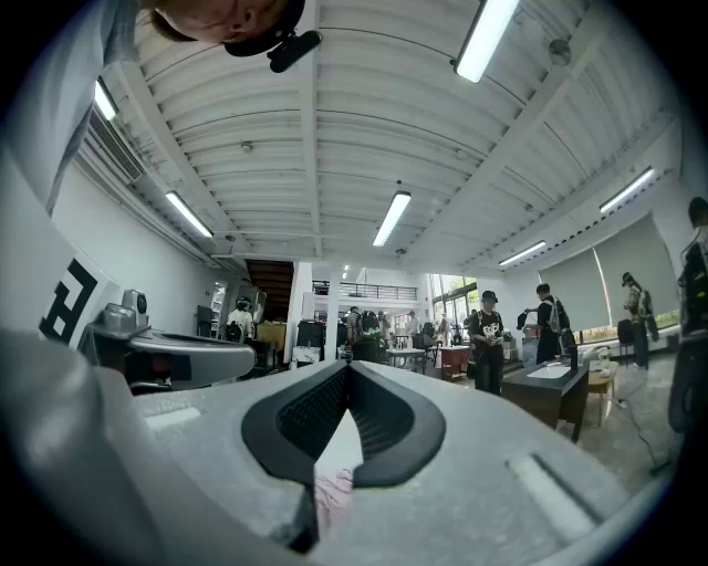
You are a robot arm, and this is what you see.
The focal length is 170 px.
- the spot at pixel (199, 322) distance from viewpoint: 3.303 m
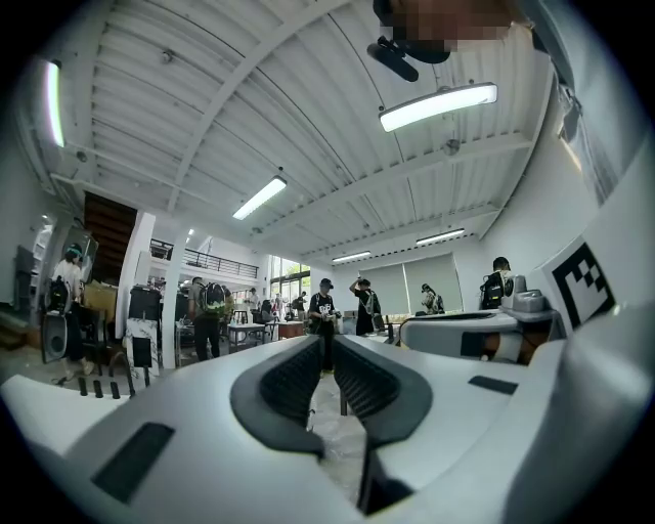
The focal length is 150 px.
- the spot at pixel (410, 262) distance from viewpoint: 5.048 m
